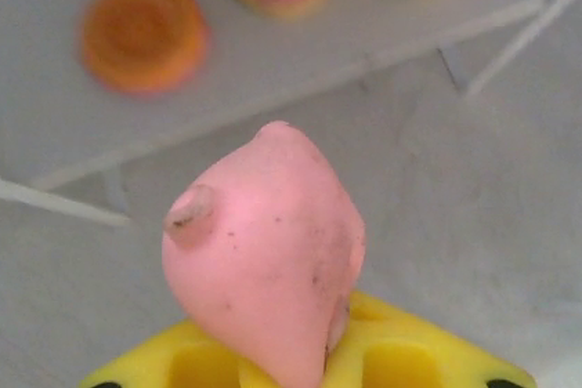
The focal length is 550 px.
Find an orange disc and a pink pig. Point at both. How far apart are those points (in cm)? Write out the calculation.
Orange disc: pixel (144, 31), depth ~ 25.0 cm
Pink pig: pixel (264, 238), depth ~ 6.5 cm
Gap across the image ~ 8.6 cm
Depth gap = 25.0 - 6.5 = 18.5 cm
Total distance = sqrt(gap across the image**2 + depth gap**2) = sqrt(8.6**2 + 18.5**2) = 20.4 cm
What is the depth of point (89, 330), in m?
0.383
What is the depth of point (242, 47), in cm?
26.7
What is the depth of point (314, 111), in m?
0.429
